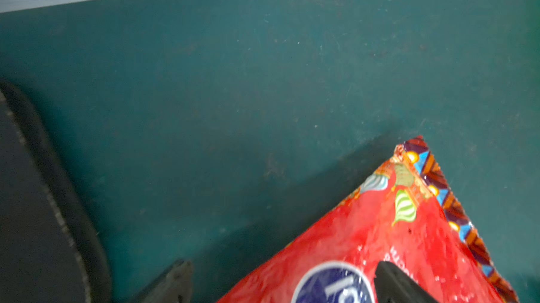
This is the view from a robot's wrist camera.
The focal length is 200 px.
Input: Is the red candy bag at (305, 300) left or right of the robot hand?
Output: Right.
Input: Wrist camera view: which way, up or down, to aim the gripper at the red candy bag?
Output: Down.
